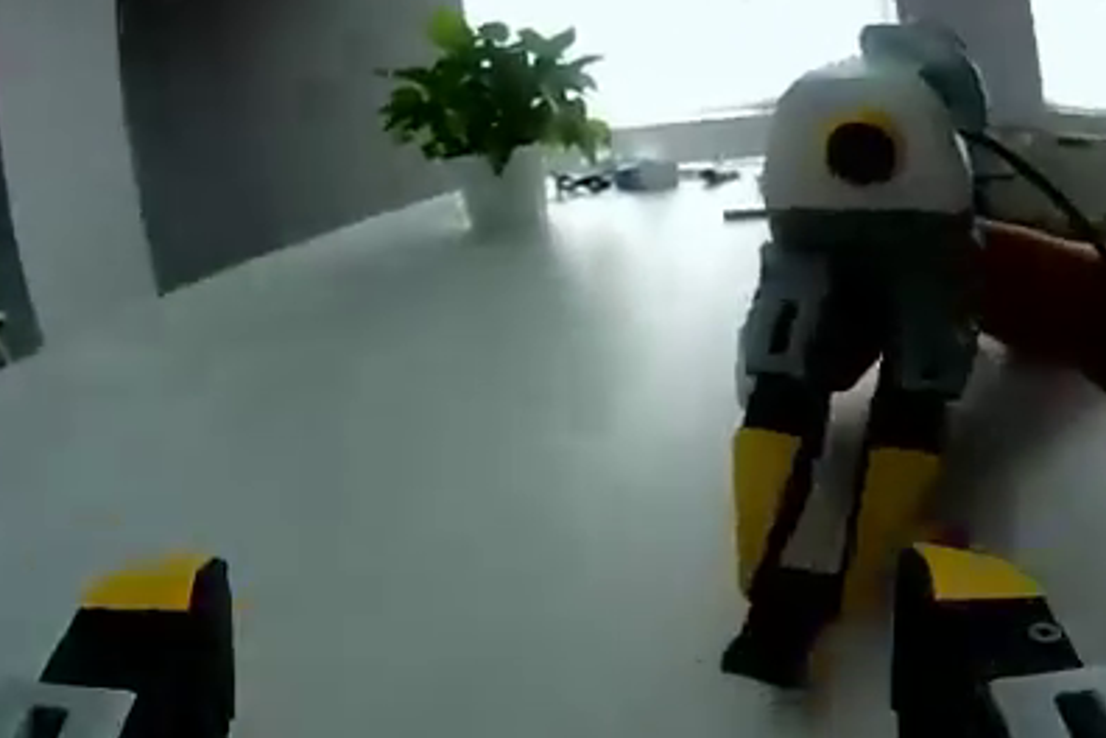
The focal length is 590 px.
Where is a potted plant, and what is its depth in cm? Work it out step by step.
Pixel: (501, 96)
Opposite edges: (451, 160), (562, 31)
Span in pixels = sqrt((562 - 451)^2 + (160 - 31)^2) = 170 px
Physical span ≈ 27.1 cm
Distance = focal length * physical span / span in pixels = 590 * 27.1 / 170 = 94.1 cm
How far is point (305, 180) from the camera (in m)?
2.66
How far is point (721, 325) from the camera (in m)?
0.41
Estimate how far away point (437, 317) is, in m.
0.53
